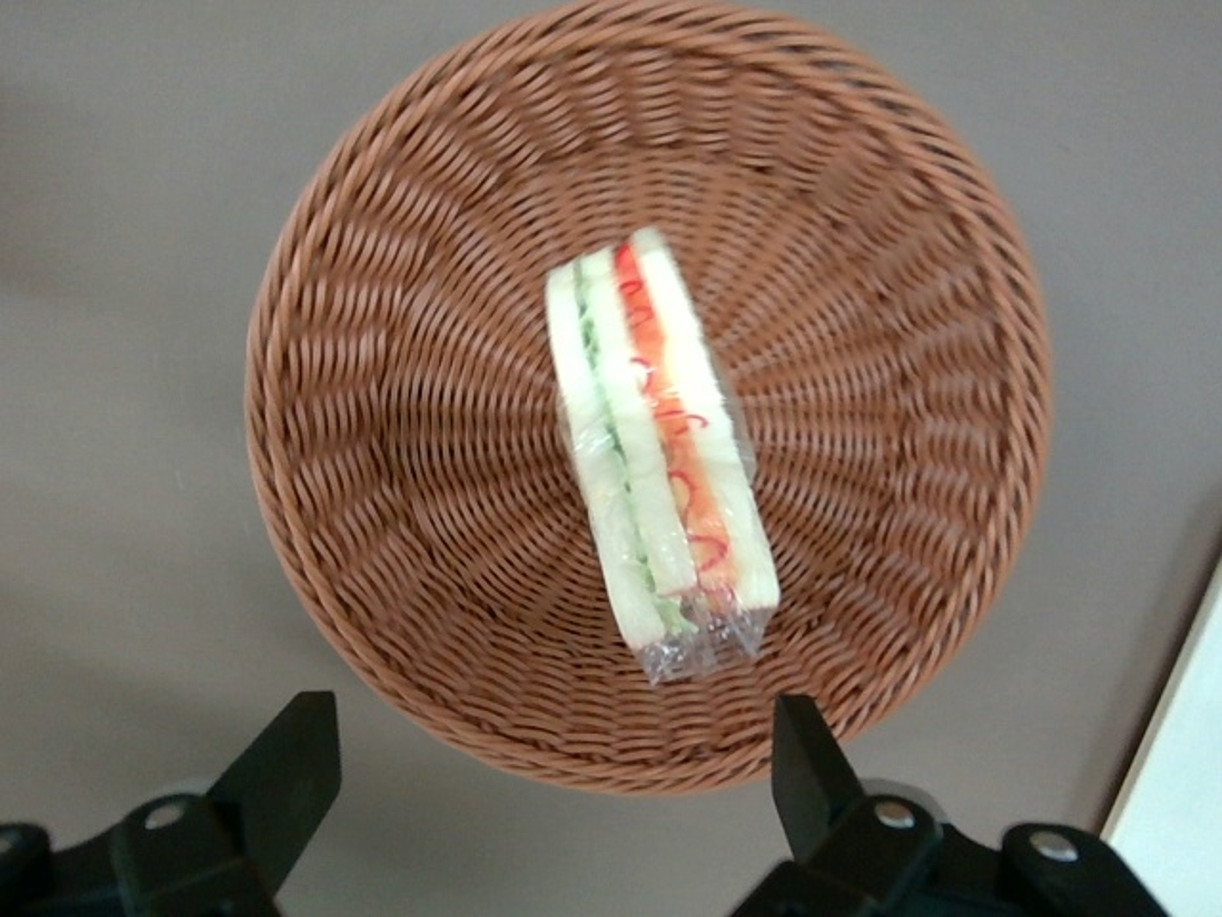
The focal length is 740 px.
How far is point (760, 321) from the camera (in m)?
0.30
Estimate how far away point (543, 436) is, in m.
0.31
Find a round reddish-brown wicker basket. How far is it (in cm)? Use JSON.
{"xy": [380, 480], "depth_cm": 31.6}
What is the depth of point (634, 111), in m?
0.27
